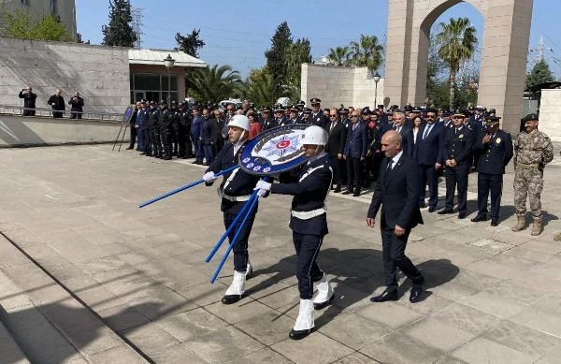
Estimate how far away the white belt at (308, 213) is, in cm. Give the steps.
Edge pixels: (290, 215), (326, 212)
Physical size ~ 31.3 cm
Size in pixels = sqrt((326 - 290)**2 + (215 - 212)**2) = 36 px
Focal length ~ 480 px
Distance from the camera = focal length * physical size / size in pixels = 480 * 31.3 / 36 = 417.3 cm
